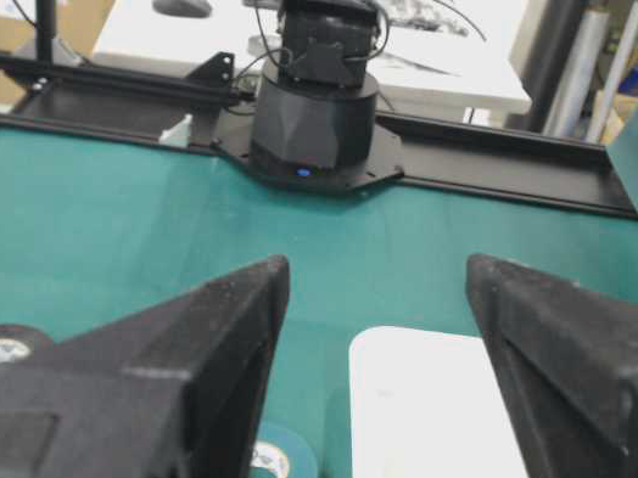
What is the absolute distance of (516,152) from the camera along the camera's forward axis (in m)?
1.050

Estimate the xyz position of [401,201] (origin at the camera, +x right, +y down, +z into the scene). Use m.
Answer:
(0.086, -0.039, 0.826)

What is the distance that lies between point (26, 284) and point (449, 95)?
109.2 centimetres

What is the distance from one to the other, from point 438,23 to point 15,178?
1.407 metres

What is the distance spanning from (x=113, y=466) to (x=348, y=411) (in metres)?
0.475

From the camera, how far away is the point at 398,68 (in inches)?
63.29

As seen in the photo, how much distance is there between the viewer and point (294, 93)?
2.656 ft

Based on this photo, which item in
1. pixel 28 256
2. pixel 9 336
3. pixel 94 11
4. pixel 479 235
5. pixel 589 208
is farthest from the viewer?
pixel 94 11

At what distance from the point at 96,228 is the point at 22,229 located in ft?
0.196

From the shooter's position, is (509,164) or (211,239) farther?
(509,164)

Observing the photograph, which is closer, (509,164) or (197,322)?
(197,322)

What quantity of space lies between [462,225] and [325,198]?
141 millimetres

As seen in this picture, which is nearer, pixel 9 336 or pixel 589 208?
pixel 9 336

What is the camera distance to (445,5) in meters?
2.040

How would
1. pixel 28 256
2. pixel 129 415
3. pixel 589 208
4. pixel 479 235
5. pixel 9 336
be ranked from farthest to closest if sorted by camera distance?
pixel 589 208
pixel 479 235
pixel 28 256
pixel 9 336
pixel 129 415

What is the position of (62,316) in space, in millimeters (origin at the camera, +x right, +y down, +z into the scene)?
(-186, 57, 579)

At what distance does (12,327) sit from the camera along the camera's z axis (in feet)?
1.754

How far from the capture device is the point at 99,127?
0.851 m

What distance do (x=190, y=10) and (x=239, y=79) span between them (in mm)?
633

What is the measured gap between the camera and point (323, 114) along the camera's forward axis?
81.5 centimetres

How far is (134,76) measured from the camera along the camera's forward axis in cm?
102.7

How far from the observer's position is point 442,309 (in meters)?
0.664

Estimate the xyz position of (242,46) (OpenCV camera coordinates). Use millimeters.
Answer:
(-146, -368, 1523)
